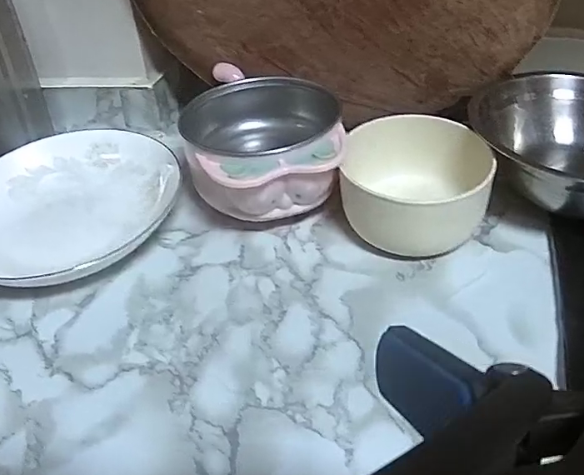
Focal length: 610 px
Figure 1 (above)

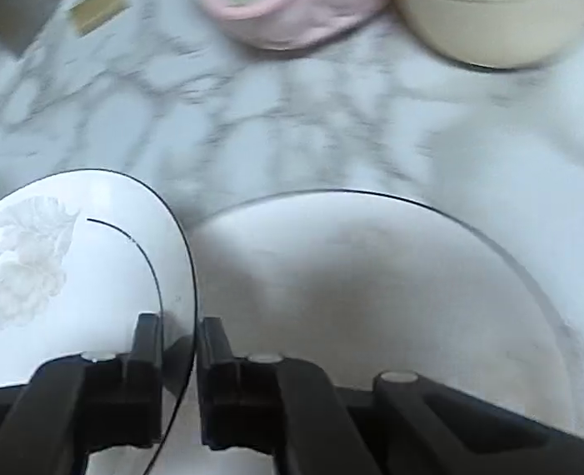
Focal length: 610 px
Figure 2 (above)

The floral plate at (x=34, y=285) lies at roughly 19.6 cm from the camera.
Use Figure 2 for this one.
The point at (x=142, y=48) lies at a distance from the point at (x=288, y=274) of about 23.4 cm.
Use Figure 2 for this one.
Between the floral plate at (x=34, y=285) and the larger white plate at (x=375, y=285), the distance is 12.4 cm.
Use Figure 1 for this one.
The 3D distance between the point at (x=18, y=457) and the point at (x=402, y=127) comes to 35.6 cm.
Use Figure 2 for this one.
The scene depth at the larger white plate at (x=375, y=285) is 23.4 cm.
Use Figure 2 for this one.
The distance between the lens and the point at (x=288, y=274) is 24.8 cm.
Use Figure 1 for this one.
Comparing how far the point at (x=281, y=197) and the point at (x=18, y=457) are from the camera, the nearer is the point at (x=18, y=457).
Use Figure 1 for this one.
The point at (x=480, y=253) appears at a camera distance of 43.5 cm.
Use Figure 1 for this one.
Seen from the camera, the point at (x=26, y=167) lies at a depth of 53.1 cm.
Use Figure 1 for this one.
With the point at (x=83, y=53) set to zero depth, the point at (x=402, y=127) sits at -9.3 cm.
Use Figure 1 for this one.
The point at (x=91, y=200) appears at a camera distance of 51.6 cm.
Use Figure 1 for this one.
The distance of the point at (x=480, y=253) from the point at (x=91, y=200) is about 32.3 cm.
